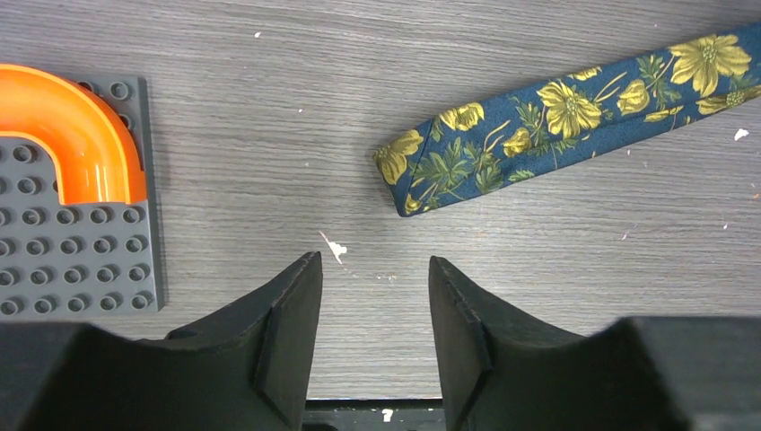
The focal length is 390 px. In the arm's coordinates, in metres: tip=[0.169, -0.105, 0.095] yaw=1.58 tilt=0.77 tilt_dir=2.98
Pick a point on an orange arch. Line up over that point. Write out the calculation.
Orange arch: at (54, 114)
Spot straight below the gripper: (352, 232)
Gap right in the image: about -0.141 m
Gap up in the image: about 0.063 m
Image right, in the arm's axes = (cos(yaw), sin(yaw)) = (cos(1.58), sin(1.58)) = (-0.009, 1.000)
Image up, in the arm's axes = (-sin(yaw), cos(yaw)) = (-1.000, -0.009)
Move = gap right * image right + gap up * image up = -0.141 * (-0.009, 1.000) + 0.063 * (-1.000, -0.009) = (-0.062, -0.142) m
New position = tip + move = (0.169, -0.105) + (-0.062, -0.142) = (0.107, -0.247) m
Length of the move = sqrt((-0.062)^2 + (-0.142)^2) = 0.155 m
Lined up before the move (within 0.02 m)? 0.155 >= 0.02, so no
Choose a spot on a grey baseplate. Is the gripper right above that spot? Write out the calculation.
Grey baseplate: at (80, 250)
Spot straight below the gripper: (352, 232)
Gap right in the image: about -0.146 m
Gap up in the image: about -0.005 m
Image right, in the arm's axes = (cos(yaw), sin(yaw)) = (cos(1.58), sin(1.58)) = (-0.009, 1.000)
Image up, in the arm's axes = (-sin(yaw), cos(yaw)) = (-1.000, -0.009)
Move = gap right * image right + gap up * image up = -0.146 * (-0.009, 1.000) + (-0.005) * (-1.000, -0.009) = (0.006, -0.146) m
New position = tip + move = (0.169, -0.105) + (0.006, -0.146) = (0.175, -0.251) m
Length of the move = sqrt(0.006^2 + (-0.146)^2) = 0.146 m
Lined up (within 0.02 m)? 0.146 >= 0.02, so no
